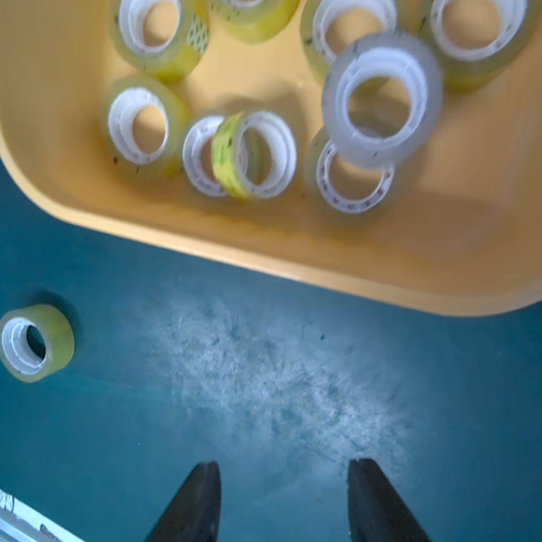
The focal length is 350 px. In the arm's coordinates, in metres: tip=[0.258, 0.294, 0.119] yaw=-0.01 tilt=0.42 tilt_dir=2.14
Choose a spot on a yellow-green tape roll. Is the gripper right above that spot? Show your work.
Yellow-green tape roll: at (470, 66)
Spot straight below the gripper: (320, 367)
Offset right in the picture: about 0.062 m
Offset up in the picture: about 0.134 m
Picture right, in the arm's axes = (cos(yaw), sin(yaw)) = (cos(-0.01), sin(-0.01)) = (1.000, -0.010)
Picture up, in the arm's axes = (-sin(yaw), cos(yaw)) = (0.010, 1.000)
Move = offset right * picture right + offset up * picture up = 0.062 * (1.000, -0.010) + 0.134 * (0.010, 1.000) = (0.063, 0.133) m
Goal = tip + move = (0.258, 0.294) + (0.063, 0.133) = (0.321, 0.427) m
Length of the move = sqrt(0.063^2 + 0.133^2) = 0.147 m
Lined up (within 0.02 m)? 0.147 >= 0.02, so no
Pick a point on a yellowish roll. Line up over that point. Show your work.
Yellowish roll: at (138, 92)
Spot straight below the gripper: (320, 367)
Offset right in the picture: about -0.097 m
Offset up in the picture: about 0.139 m
Picture right, in the arm's axes = (cos(yaw), sin(yaw)) = (cos(-0.01), sin(-0.01)) = (1.000, -0.010)
Picture up, in the arm's axes = (-sin(yaw), cos(yaw)) = (0.010, 1.000)
Move = offset right * picture right + offset up * picture up = -0.097 * (1.000, -0.010) + 0.139 * (0.010, 1.000) = (-0.096, 0.140) m
Goal = tip + move = (0.258, 0.294) + (-0.096, 0.140) = (0.162, 0.434) m
Length of the move = sqrt((-0.096)^2 + 0.140^2) = 0.170 m
Already lined up (within 0.02 m)? 0.170 >= 0.02, so no
